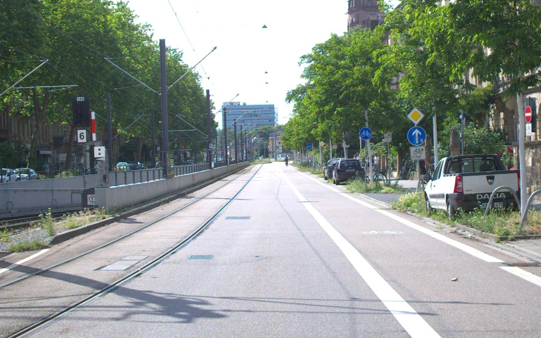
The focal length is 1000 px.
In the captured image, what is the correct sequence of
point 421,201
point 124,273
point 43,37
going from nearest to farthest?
point 124,273 → point 421,201 → point 43,37

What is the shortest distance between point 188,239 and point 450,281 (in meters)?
7.73

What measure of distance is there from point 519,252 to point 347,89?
3240 centimetres

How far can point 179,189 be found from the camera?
45.7 metres

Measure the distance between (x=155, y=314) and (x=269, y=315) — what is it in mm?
1132

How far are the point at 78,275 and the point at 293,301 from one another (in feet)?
12.4

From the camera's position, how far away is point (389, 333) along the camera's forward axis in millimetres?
8804

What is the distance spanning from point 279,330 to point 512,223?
11.5 metres

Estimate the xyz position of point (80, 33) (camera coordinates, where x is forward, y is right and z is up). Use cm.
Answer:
(7896, -1494, 1064)

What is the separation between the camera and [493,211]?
68.5 feet

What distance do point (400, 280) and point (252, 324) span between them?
3826mm

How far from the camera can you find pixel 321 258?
15406mm

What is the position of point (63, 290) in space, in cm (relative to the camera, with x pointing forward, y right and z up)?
(1178, -243, -141)

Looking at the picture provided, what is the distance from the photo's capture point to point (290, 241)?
60.4 ft

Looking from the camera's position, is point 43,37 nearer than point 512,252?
No

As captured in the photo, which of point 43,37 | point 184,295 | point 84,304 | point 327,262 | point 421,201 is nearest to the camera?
point 84,304

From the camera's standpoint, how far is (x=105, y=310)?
32.9 ft

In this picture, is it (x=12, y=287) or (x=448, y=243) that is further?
(x=448, y=243)

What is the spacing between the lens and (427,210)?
27.5 metres

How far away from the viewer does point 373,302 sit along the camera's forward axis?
1055 centimetres

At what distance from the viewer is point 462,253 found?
16.1 meters

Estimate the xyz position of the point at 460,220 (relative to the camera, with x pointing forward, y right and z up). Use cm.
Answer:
(2220, 422, -113)

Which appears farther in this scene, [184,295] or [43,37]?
[43,37]
